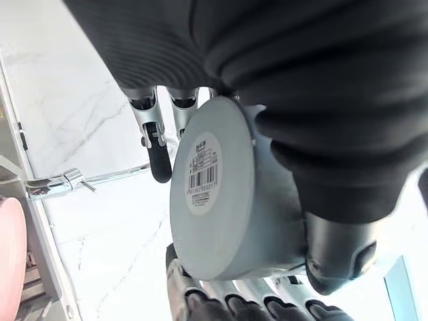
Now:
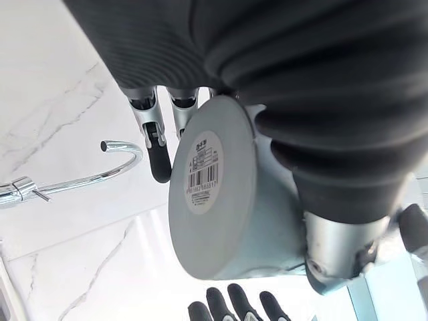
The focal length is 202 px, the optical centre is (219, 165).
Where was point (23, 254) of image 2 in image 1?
[72, 238]
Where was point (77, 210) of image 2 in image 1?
[118, 199]
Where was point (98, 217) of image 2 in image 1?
[137, 207]
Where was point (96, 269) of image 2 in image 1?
[135, 255]
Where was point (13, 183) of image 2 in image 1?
[64, 174]
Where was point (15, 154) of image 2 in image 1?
[65, 146]
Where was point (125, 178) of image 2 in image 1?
hidden
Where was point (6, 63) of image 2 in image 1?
[55, 60]
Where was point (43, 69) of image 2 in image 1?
[88, 65]
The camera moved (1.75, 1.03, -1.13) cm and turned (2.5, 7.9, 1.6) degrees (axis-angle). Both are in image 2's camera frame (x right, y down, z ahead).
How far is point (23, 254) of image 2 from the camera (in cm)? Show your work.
Match in image 1: (72, 238)
Lens distortion: small
Corrected for the turn = (72, 238) rotated by (-2.5, -7.9, -1.6) degrees = (23, 263)
Parallax in y = 263 - 254 = 9 px, too small to triangulate
Depth by eye ~ 42.8 cm
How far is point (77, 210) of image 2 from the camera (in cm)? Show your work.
Match in image 1: (118, 199)
Lens distortion: small
Corrected for the turn = (118, 199) rotated by (-2.5, -7.9, -1.6) degrees = (80, 215)
Parallax in y = 215 - 210 = 5 px, too small to triangulate
Depth by eye ~ 50.0 cm
